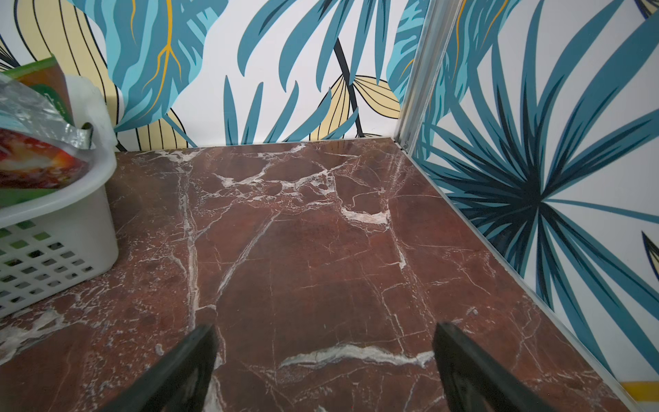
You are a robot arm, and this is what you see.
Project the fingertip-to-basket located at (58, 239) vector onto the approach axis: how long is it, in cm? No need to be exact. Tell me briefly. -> 7 centimetres ahead.
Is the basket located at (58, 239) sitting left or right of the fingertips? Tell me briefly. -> My answer: left.
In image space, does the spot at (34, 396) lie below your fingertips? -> Yes.
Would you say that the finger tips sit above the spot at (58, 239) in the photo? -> No.
